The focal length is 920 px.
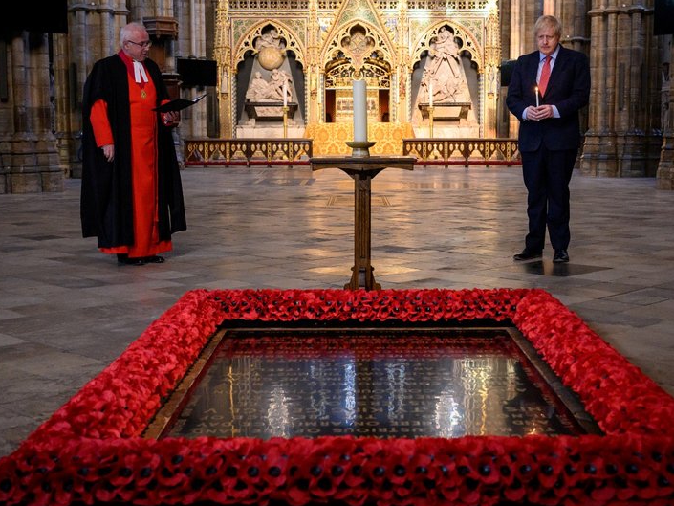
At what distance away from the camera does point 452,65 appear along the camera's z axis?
95.2 feet

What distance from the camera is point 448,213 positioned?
1119 cm

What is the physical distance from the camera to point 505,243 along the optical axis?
8291 millimetres

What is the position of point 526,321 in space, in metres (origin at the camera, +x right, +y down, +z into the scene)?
(0.92, 0.34, 4.45)

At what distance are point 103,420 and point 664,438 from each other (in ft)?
5.63

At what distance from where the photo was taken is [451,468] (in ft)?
8.26

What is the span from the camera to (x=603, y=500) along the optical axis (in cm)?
248

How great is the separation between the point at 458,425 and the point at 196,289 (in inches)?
105

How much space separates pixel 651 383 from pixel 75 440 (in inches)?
76.4

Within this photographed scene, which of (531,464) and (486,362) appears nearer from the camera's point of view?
(531,464)

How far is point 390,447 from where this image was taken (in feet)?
8.49

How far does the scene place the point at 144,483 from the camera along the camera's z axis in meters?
2.56

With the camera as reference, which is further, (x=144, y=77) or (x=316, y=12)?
(x=316, y=12)

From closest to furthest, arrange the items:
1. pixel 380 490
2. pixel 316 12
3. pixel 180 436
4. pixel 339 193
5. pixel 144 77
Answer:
1. pixel 380 490
2. pixel 180 436
3. pixel 144 77
4. pixel 339 193
5. pixel 316 12

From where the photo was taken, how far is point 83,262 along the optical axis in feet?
24.2

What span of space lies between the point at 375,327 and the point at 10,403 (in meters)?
1.83

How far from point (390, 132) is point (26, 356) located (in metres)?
21.0

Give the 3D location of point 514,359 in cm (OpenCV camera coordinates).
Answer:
(80, 48, 411)

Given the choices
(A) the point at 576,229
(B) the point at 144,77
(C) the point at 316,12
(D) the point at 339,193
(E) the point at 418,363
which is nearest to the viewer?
(E) the point at 418,363

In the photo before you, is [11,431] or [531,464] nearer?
[531,464]

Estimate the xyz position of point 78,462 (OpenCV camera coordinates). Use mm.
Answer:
(-718, 583, 2606)

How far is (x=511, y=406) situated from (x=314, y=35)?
26.2 meters

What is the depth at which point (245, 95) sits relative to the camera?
29.5m
